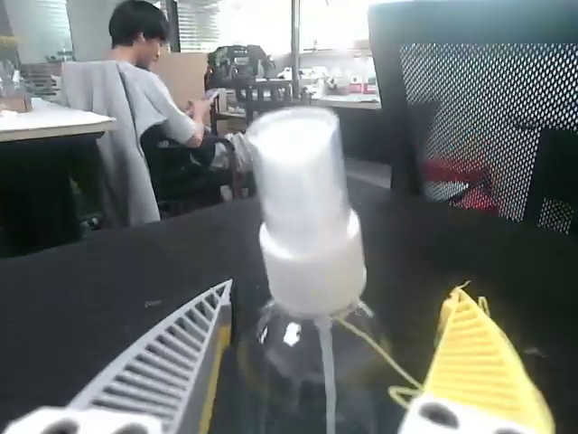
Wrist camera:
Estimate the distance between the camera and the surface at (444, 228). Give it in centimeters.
From the viewpoint of this photo, the surface at (444, 228) is 40.4 centimetres away.
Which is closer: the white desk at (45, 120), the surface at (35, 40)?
Depth-wise, of the white desk at (45, 120) and the surface at (35, 40), the nearer is the white desk at (45, 120).
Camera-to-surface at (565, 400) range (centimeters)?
The photo places the surface at (565, 400) at a depth of 20.2 centimetres.
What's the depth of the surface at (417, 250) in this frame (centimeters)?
The surface at (417, 250) is at a depth of 35.8 centimetres.
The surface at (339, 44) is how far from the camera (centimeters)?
The photo places the surface at (339, 44) at a depth of 245.6 centimetres.
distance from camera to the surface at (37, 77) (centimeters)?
The scene depth at the surface at (37, 77) is 219.0 centimetres.
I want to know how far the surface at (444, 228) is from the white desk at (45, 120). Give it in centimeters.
Going straight from the surface at (444, 228) to the white desk at (45, 120) covers 103.7 centimetres.
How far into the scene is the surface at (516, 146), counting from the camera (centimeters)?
The photo places the surface at (516, 146) at a depth of 41.3 centimetres.
